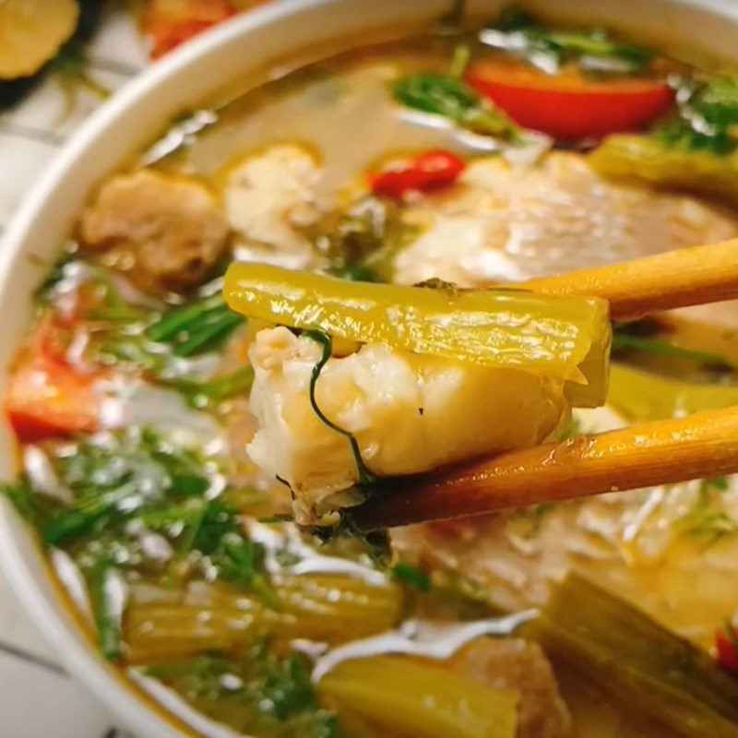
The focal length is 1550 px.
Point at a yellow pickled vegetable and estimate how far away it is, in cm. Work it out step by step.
Pixel: (439, 322)
Opposite edges: (226, 286), (608, 350)
Apparent size = √((608 - 226)² + (350 - 286)²) = 387 px
Real size ≈ 5.3 cm
Distance from the camera = focal length × real size / apparent size = 1550 × 5.3 / 387 = 21.2 cm
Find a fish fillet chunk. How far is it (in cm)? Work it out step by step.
Pixel: (383, 416)
Opposite edges: (258, 422), (565, 408)
Apparent size = √((565 - 258)² + (422 - 408)²) = 307 px
Real size ≈ 4.3 cm
Distance from the camera = focal length × real size / apparent size = 1550 × 4.3 / 307 = 21.7 cm
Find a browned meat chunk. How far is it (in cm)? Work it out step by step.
Pixel: (157, 229)
Opposite edges: (87, 210), (225, 247)
Apparent size = √((225 - 87)² + (247 - 210)²) = 143 px
Real size ≈ 2.9 cm
Distance from the camera = focal length × real size / apparent size = 1550 × 2.9 / 143 = 31.4 cm
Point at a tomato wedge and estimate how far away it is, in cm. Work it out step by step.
Pixel: (569, 99)
Opposite edges: (466, 80), (665, 112)
Apparent size = √((665 - 466)² + (112 - 80)²) = 202 px
Real size ≈ 4.3 cm
Distance from the camera = focal length × real size / apparent size = 1550 × 4.3 / 202 = 33.0 cm
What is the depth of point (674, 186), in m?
0.318
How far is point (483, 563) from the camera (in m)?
0.289
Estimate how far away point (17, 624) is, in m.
0.288
